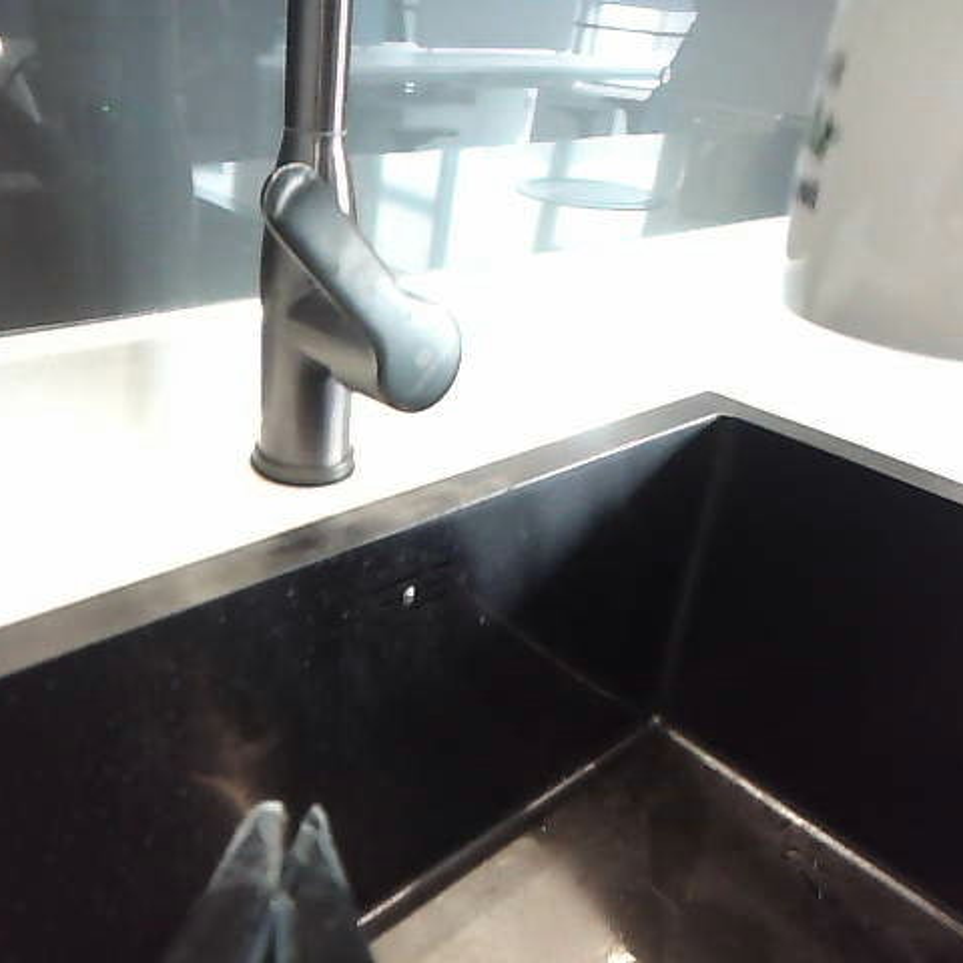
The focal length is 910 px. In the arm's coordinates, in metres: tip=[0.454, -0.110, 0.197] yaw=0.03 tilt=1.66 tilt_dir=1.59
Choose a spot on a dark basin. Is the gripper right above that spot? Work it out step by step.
Dark basin: pixel (526, 765)
Where the gripper would land: below the image
Gap right in the image ≈ 0.087 m
Gap up in the image ≈ 0.314 m
Image right, in the arm's axes = (cos(yaw), sin(yaw)) = (cos(0.03), sin(0.03)) = (1.000, 0.030)
Image up, in the arm's axes = (-sin(yaw), cos(yaw)) = (-0.030, 1.000)
Move = gap right × image right + gap up × image up = 0.087 × (1.000, 0.030) + 0.314 × (-0.030, 1.000) = (0.078, 0.317) m
Goal = tip + move = (0.454, -0.110) + (0.078, 0.317) = (0.532, 0.207) m
Length of the move = √(0.078² + 0.317²) = 0.326 m
Lined up (within 0.02 m)? 0.326 ≥ 0.02, so no
